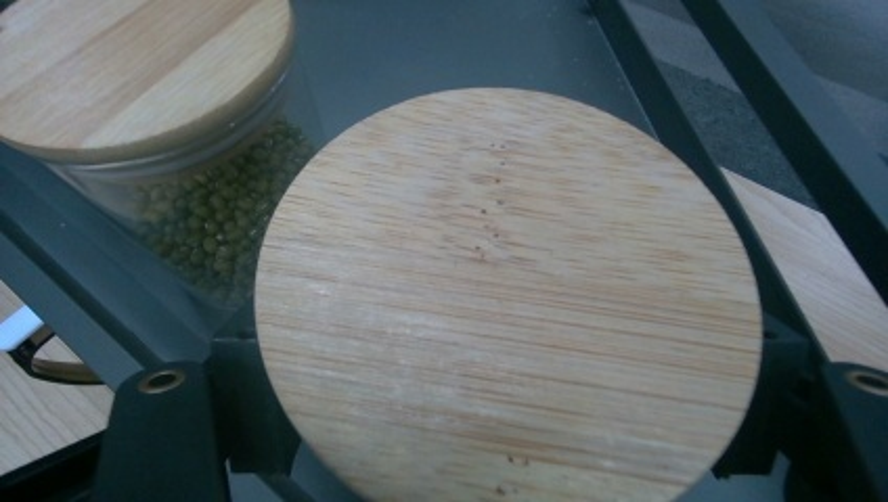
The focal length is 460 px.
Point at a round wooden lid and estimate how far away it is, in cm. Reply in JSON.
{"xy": [509, 321], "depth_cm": 5.3}
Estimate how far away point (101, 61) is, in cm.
9.0
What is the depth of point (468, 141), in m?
0.06
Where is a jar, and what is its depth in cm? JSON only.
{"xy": [145, 84], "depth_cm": 8.7}
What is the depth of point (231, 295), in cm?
13.9
